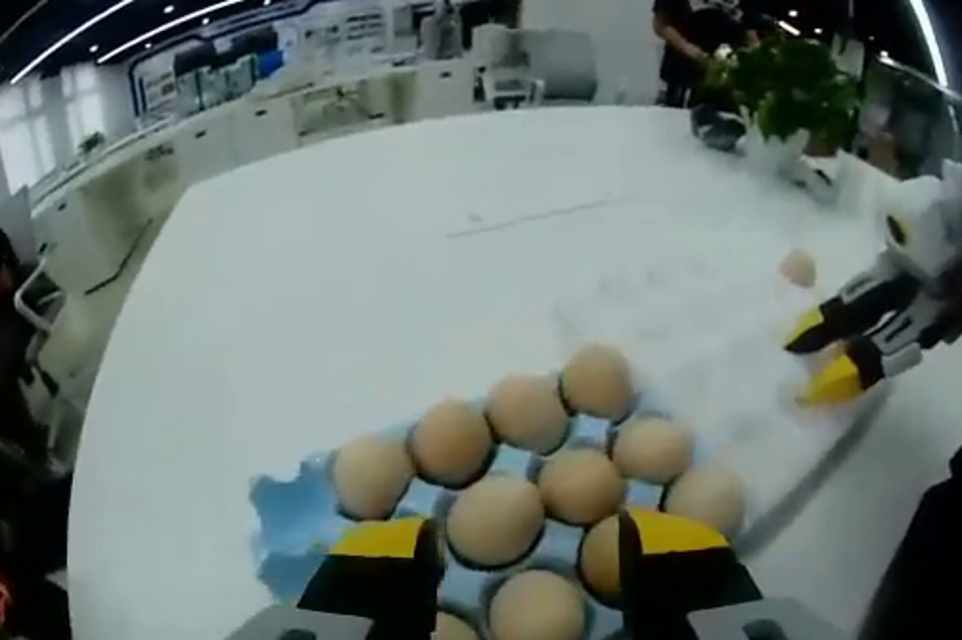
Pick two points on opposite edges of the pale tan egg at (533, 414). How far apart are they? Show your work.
Real size ≈ 4.3 cm
Opposite edges: (487, 414), (566, 414)
Size in the image = 566 − 487 = 79 px
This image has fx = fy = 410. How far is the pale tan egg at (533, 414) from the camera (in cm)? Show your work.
Depth = focal length × real size ÷ size in the image = 410 × 4.3 ÷ 79 = 22.3 cm
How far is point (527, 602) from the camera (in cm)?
13.4
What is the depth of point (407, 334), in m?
0.323
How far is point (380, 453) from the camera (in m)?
0.184
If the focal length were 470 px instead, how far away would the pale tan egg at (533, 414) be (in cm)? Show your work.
Depth = focal length × real size ÷ size in the image = 470 × 4.3 ÷ 79 = 25.6 cm
